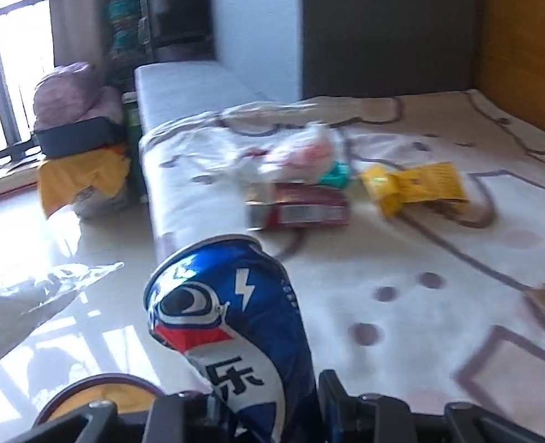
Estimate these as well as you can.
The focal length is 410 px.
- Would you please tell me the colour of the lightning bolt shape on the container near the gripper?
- White
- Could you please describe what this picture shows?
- A dark gripper is at the bottom of the view with a blue, red and white container, in front of a pale patterned surface with a few small packs and wrappers on it, in a room with a shiny floor.
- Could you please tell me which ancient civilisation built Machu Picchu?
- The Inca
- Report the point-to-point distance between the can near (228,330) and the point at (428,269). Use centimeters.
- 25.2 centimetres.
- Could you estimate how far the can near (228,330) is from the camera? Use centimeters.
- 10.5 centimetres.
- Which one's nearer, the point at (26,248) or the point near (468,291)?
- The point near (468,291).
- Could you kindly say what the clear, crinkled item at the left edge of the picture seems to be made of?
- It seems to be made of thin, transparent plastic.
